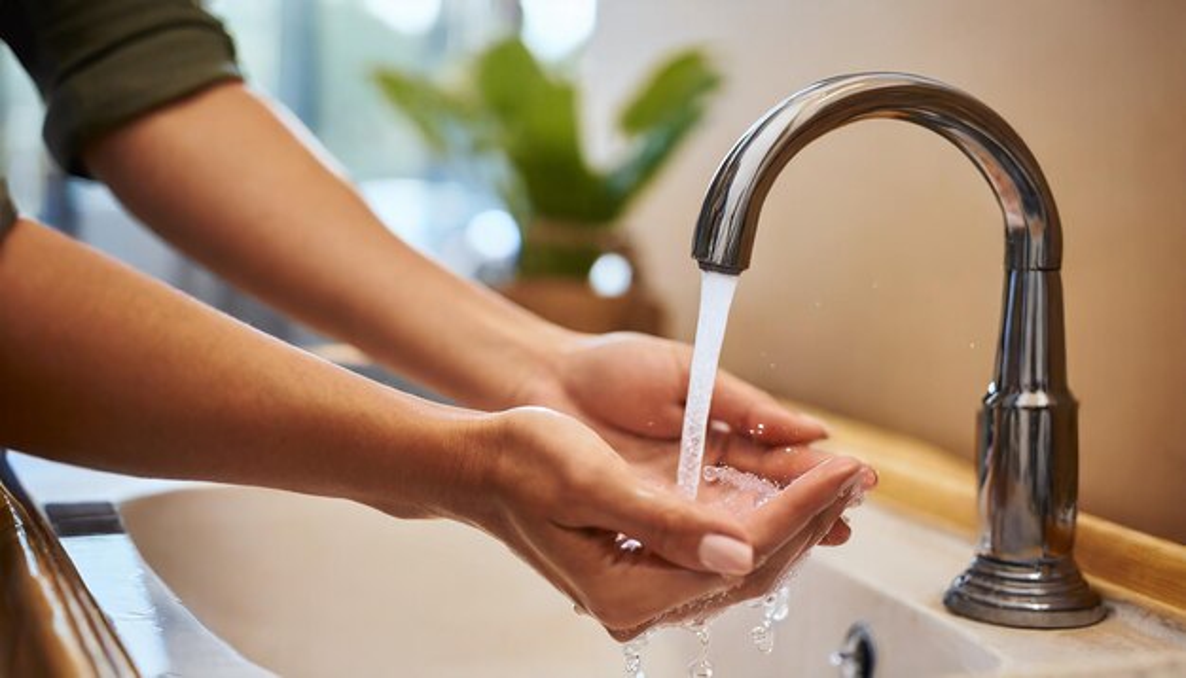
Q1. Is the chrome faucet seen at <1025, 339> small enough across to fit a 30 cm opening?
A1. Yes.

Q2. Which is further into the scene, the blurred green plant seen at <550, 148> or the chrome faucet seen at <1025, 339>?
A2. The blurred green plant.

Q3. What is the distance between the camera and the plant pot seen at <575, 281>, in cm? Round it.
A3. 181 cm.

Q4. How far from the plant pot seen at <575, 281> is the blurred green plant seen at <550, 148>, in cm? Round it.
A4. 11 cm.

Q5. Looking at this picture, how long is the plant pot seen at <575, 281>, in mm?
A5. 131 mm.

